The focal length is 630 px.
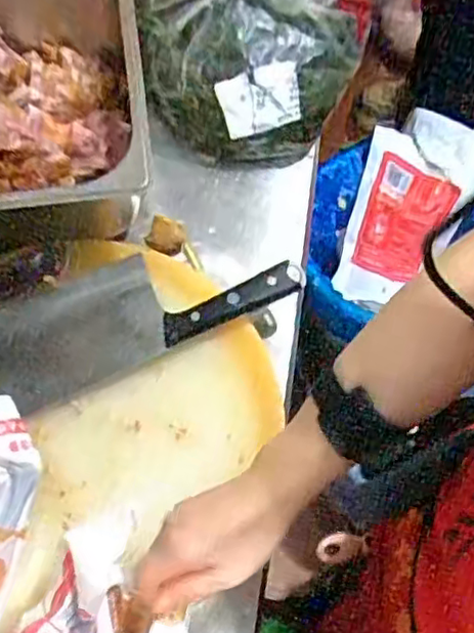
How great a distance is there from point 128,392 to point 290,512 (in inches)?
8.97

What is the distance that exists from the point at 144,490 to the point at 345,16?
18.42 inches

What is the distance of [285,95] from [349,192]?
1.854 ft

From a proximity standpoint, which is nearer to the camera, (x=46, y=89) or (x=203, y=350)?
(x=203, y=350)

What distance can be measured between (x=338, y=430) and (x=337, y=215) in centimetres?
85.8

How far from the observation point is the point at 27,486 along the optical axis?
0.511 metres

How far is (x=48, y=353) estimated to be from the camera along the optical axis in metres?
0.587

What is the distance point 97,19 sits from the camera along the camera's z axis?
2.271 ft

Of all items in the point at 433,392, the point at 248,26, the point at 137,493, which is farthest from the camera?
the point at 248,26

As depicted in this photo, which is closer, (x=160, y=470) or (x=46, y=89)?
(x=160, y=470)

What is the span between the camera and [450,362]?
36.2cm

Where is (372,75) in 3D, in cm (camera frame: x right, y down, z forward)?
(32.6, -53.3, 165.7)

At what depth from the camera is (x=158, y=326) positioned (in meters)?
0.581

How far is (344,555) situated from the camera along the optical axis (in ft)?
1.941

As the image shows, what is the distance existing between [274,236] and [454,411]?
36.2 cm

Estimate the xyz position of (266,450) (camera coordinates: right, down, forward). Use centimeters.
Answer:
(2.0, 8.9, 40.6)

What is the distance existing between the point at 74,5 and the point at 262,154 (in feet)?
0.696

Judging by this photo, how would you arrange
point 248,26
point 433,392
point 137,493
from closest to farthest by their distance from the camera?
1. point 433,392
2. point 137,493
3. point 248,26

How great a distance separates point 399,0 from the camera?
153.8 centimetres

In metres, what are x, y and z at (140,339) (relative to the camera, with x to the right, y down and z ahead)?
(-0.084, 0.027, 0.583)

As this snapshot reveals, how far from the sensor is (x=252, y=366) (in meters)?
0.571

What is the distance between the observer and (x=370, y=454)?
0.382 metres

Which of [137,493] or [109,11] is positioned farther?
[109,11]
